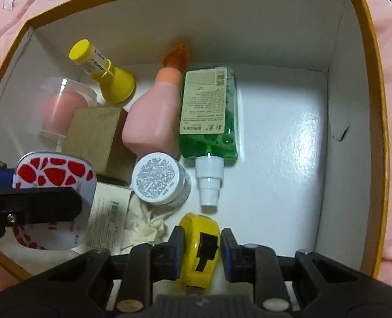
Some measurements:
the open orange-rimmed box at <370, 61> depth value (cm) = 9
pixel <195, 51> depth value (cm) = 22
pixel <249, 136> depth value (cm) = 20
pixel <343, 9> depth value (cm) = 12
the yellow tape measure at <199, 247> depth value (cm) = 13
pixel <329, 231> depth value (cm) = 14
